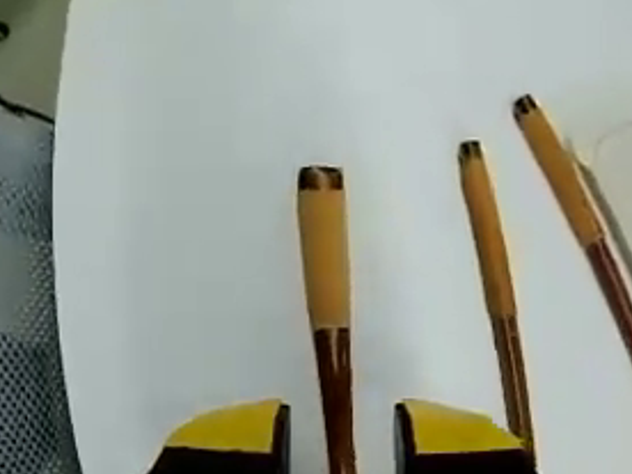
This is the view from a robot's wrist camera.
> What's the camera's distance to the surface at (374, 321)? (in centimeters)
~15.5 centimeters
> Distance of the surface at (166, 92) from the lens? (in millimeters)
~185 millimeters
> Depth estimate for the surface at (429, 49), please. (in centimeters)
~18.0 centimeters
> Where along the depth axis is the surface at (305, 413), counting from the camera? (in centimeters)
~15.0 centimeters
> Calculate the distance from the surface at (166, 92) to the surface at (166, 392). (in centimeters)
~11.6 centimeters
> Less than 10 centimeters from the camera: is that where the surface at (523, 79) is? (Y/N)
N
